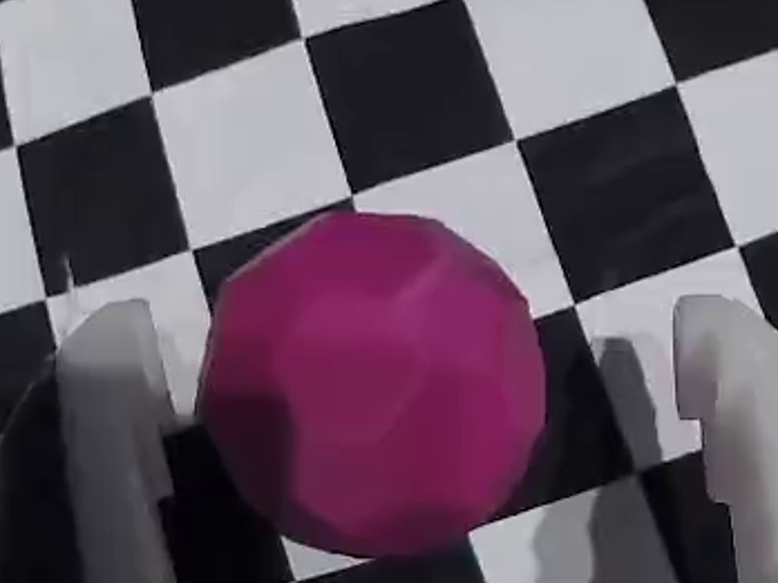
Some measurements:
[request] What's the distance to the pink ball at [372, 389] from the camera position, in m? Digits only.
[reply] 0.101
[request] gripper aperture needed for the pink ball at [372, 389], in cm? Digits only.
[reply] 3.2
